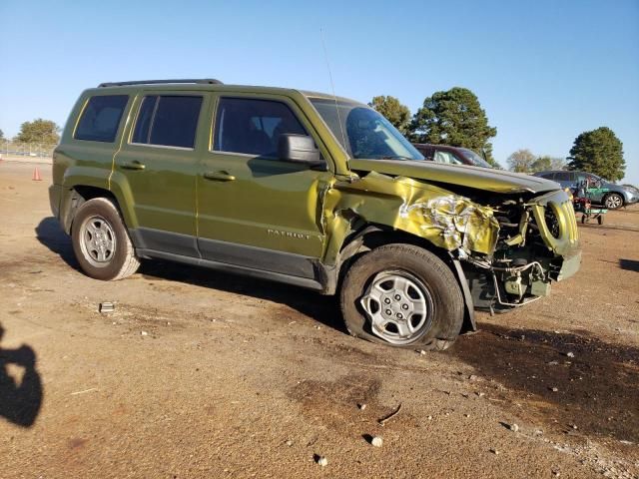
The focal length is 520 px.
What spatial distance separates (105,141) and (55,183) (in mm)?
949

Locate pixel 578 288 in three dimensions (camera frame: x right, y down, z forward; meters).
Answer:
(3.35, 0.64, 6.71)

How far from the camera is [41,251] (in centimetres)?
713

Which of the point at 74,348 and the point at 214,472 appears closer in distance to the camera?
the point at 214,472

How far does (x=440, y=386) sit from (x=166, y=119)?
3642 millimetres

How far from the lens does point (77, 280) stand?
5664 millimetres

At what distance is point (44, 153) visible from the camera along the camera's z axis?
56219mm

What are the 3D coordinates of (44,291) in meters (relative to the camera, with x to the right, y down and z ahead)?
(-2.75, 0.52, 5.18)

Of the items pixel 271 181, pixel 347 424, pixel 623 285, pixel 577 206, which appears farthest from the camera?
pixel 577 206

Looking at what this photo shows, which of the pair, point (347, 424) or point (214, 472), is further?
point (347, 424)

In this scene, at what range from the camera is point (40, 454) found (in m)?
2.50

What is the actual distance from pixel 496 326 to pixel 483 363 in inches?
43.3

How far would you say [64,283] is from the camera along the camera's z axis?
5.52 metres

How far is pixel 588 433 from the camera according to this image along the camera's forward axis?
116 inches

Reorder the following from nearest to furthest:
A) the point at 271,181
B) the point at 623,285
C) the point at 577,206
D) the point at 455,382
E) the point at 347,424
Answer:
the point at 347,424 → the point at 455,382 → the point at 271,181 → the point at 623,285 → the point at 577,206

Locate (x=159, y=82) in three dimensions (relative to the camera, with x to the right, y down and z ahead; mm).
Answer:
(-1704, -1672, 5520)

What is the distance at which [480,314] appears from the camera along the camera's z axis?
533 cm

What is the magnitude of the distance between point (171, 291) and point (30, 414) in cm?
265

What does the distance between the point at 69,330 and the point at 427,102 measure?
50642 mm

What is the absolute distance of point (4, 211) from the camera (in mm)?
10828

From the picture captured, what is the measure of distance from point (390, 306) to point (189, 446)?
1999 millimetres

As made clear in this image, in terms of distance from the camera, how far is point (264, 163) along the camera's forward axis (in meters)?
4.48

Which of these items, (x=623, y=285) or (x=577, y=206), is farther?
(x=577, y=206)
